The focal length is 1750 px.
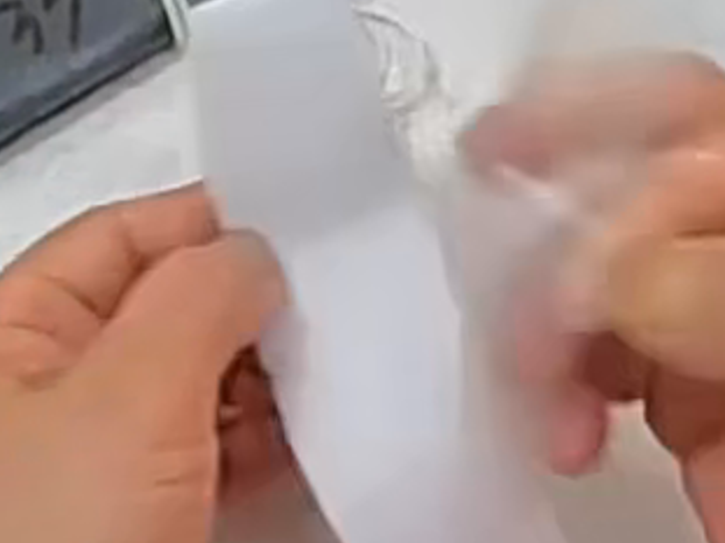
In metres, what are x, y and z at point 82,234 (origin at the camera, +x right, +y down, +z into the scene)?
(-0.056, -0.007, 0.346)

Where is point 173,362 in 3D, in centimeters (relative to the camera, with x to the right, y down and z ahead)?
(-3.3, 1.6, 31.0)

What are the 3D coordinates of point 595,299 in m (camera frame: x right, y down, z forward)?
(0.037, 0.004, 0.290)

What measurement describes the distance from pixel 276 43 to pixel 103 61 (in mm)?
98

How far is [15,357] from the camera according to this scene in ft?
1.057

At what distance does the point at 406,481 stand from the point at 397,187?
5.6cm

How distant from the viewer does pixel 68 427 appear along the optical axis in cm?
30.5

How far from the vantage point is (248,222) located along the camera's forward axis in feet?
1.133

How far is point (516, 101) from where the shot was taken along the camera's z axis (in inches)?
11.98

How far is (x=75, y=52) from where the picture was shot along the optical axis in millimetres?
420

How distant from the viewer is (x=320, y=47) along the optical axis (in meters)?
0.335

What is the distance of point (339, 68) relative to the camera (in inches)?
13.20

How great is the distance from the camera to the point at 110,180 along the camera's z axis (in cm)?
41.9

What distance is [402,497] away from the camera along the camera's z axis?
33.7 centimetres
